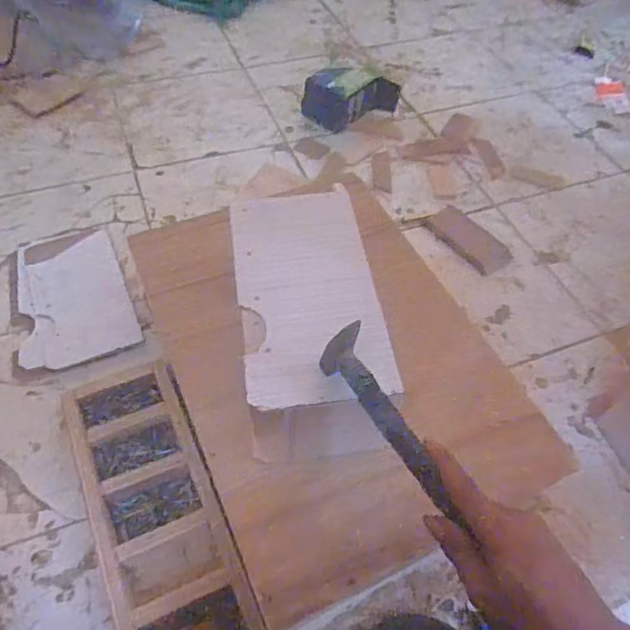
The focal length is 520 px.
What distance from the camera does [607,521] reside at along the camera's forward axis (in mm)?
627

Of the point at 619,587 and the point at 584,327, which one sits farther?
the point at 584,327

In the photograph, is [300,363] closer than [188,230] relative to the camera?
Yes

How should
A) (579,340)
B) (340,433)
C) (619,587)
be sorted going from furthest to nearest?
1. (579,340)
2. (619,587)
3. (340,433)

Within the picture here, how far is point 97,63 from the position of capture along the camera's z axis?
3.646ft

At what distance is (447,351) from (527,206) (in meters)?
0.462

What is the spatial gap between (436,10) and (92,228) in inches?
41.50

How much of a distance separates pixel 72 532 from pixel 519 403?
0.528 metres

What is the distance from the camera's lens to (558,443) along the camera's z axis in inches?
20.94

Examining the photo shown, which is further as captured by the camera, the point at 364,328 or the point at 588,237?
the point at 588,237

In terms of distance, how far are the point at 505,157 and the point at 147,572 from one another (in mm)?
926

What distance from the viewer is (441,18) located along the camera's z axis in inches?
52.11

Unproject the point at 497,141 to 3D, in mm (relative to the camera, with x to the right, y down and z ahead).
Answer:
(369, -350, 1046)

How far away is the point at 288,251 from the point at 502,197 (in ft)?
1.961

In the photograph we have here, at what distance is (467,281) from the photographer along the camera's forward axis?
2.742 feet

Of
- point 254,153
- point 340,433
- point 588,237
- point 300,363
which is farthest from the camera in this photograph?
point 254,153

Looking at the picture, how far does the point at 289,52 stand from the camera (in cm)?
125.6

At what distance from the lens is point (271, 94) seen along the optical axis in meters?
1.112

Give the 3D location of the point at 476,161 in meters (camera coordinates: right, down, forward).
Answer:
(0.315, -0.301, 1.015)

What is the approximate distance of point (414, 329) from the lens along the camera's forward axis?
24.33 inches

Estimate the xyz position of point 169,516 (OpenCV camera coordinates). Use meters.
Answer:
(-0.169, 0.235, 0.605)

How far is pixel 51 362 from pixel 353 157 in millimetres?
634

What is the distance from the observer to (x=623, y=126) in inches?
42.31
